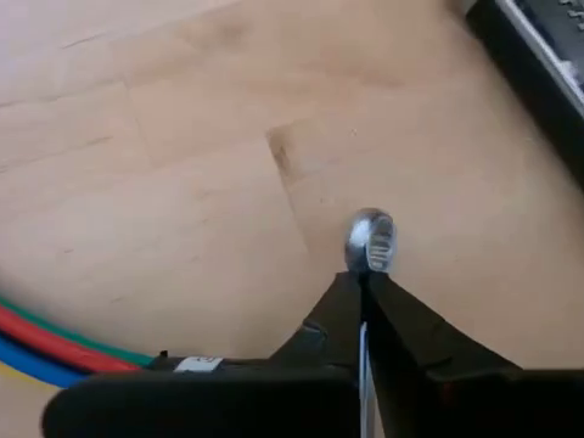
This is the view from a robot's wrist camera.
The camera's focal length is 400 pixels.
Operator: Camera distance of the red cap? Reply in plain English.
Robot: I can't see the red cap here.
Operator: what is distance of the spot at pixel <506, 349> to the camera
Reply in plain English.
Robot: Relative to the camera, the spot at pixel <506, 349> sits at a depth of 114 millimeters.
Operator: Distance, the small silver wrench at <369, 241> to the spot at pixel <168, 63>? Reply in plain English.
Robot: The distance of the small silver wrench at <369, 241> from the spot at pixel <168, 63> is about 81 millimeters.
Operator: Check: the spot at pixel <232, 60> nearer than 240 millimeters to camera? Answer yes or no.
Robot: Yes
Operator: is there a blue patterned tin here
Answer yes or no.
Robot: No
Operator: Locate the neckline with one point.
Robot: I can't spot any neckline.
